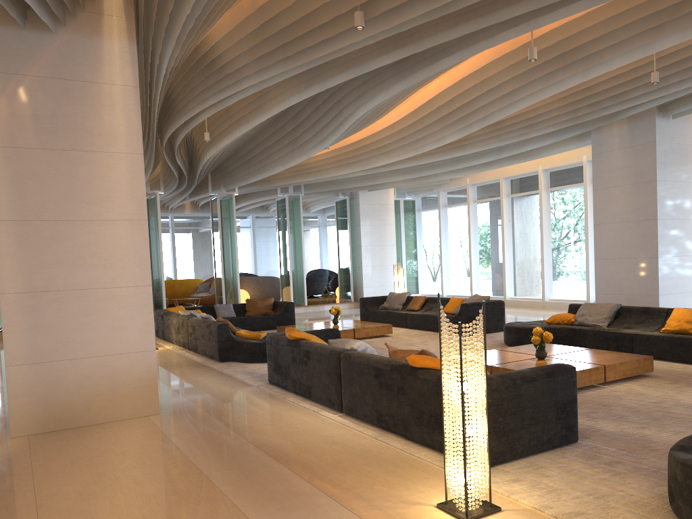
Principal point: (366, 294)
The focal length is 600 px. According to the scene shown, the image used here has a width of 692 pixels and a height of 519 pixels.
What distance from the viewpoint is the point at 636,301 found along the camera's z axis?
33.5 ft

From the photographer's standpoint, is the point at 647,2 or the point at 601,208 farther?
the point at 601,208

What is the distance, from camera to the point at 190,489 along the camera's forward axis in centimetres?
378

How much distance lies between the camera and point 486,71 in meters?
8.20

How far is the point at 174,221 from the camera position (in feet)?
74.4

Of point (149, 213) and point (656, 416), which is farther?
point (149, 213)

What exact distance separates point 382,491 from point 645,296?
7.98 m

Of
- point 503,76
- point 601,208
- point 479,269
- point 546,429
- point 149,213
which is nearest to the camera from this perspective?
point 546,429

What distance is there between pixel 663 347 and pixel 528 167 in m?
8.95

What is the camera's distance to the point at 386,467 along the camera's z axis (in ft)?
13.2

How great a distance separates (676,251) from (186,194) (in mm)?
12702

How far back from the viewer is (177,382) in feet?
24.3

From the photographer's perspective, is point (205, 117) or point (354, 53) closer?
point (354, 53)

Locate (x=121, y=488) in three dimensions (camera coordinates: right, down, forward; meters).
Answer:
(-1.58, 1.25, 3.86)

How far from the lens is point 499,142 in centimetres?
1151

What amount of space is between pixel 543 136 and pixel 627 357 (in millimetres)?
6312

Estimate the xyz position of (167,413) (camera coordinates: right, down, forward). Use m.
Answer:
(-1.93, 1.16, 5.81)

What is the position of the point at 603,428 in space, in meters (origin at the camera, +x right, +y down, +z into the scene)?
(1.84, 1.04, 4.66)

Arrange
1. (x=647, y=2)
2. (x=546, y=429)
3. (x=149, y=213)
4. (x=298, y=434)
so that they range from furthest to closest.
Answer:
1. (x=149, y=213)
2. (x=647, y=2)
3. (x=298, y=434)
4. (x=546, y=429)

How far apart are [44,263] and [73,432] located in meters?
1.51

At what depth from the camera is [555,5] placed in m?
5.43

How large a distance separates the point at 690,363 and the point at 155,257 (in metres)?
13.0

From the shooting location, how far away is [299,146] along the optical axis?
11873 millimetres
